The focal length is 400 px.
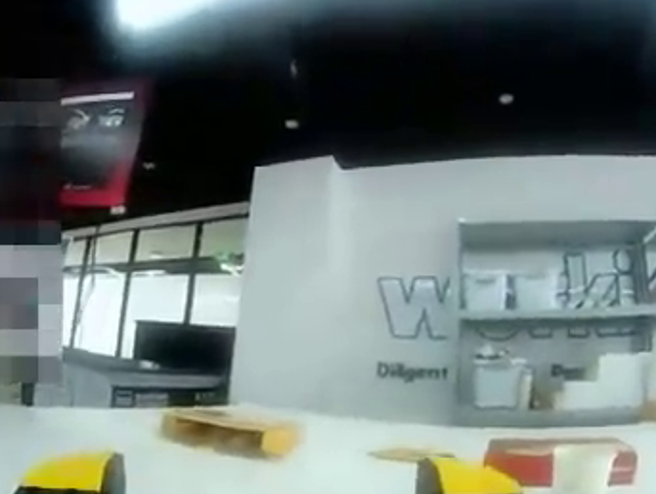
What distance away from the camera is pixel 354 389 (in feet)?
8.986

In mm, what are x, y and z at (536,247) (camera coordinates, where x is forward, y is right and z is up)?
(2577, 1467, 8)

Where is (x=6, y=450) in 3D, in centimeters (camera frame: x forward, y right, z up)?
(36.7, -42.9, -27.7)

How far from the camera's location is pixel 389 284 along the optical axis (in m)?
2.952

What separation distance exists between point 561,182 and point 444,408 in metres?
1.915

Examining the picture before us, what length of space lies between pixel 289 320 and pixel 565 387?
78.06 inches

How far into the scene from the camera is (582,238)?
7.744 feet

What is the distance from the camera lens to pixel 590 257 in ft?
7.993

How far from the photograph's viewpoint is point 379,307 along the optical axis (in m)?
2.913

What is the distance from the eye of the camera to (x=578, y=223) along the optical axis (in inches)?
85.76

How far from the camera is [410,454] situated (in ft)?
2.490

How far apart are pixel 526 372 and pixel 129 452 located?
1972mm

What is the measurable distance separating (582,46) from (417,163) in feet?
5.439

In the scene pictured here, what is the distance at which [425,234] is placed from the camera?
3.009 m

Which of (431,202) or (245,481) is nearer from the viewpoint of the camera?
(245,481)

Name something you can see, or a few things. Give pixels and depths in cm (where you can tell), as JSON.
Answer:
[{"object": "packet", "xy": [408, 452]}, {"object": "yellow box", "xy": [230, 429]}, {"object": "red box", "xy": [544, 462], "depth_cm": 47.3}, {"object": "cup", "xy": [586, 489]}]

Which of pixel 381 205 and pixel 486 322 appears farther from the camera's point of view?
pixel 381 205

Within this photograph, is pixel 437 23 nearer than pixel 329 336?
Yes
